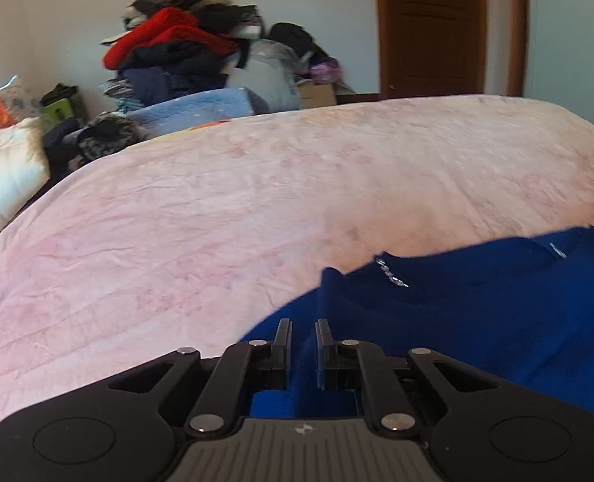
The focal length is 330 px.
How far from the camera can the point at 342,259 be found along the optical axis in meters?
0.29

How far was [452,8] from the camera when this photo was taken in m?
1.74

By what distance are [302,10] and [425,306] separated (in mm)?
2247

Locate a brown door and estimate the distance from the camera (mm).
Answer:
(432,24), 1833 mm

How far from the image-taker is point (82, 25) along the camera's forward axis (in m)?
1.62

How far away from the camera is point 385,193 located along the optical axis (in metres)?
0.36

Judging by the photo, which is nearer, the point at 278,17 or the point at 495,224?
the point at 495,224

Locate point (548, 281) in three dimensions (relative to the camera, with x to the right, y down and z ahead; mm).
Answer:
(211, 33, 212)

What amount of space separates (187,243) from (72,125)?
2.940ft

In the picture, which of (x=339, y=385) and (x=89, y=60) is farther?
(x=89, y=60)

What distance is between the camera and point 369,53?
2.02 meters

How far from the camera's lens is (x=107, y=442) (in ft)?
0.15

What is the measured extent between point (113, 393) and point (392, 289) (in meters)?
0.22

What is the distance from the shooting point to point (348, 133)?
49.8 cm

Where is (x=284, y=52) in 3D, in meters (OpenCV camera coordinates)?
(-0.075, -1.068, 1.631)

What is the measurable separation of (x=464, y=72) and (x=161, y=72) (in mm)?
2149

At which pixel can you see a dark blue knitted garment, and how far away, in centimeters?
(502,320), 19.0 centimeters

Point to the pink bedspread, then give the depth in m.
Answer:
(220, 203), 0.379 m

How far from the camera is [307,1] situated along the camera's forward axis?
1756 mm

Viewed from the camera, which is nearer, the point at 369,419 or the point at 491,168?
the point at 369,419
